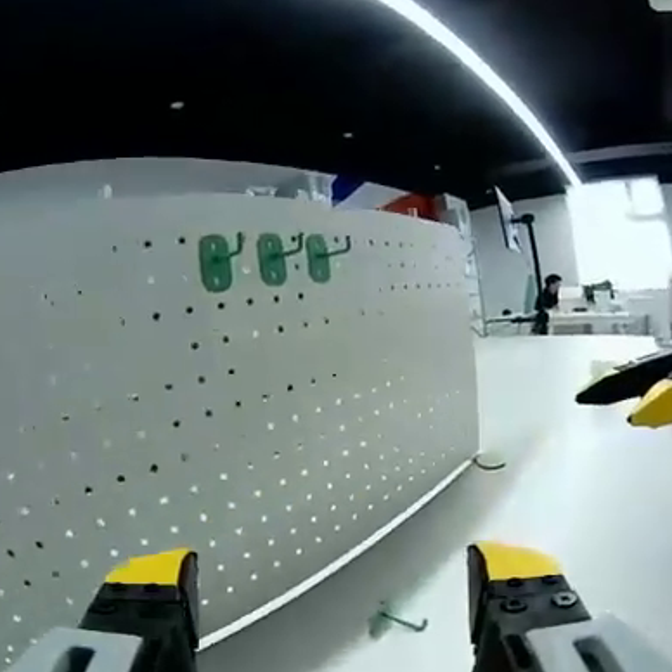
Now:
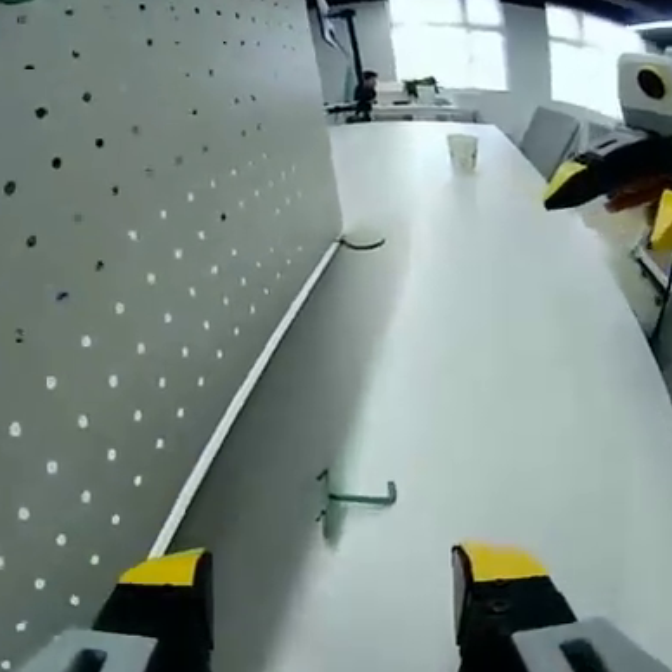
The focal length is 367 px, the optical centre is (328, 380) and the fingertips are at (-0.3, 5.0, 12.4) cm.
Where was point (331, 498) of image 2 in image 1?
[382, 615]
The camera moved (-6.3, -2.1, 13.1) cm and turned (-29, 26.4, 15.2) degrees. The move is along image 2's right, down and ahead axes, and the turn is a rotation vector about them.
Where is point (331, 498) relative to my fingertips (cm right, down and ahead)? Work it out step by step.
Match in image 1: (382, 615)
Lens distortion: too large to triangulate
Depth by eye ≈ 20.6 cm
Right of the camera ≈ 0.1 cm
Down from the camera ≈ 6.8 cm
From the fingertips = (right, down, depth) − fingertips = (0.1, 6.8, 20.6) − (-0.3, 5.0, 12.4) = (0.4, 1.8, 8.2) cm
Is that point where the fingertips would close? no
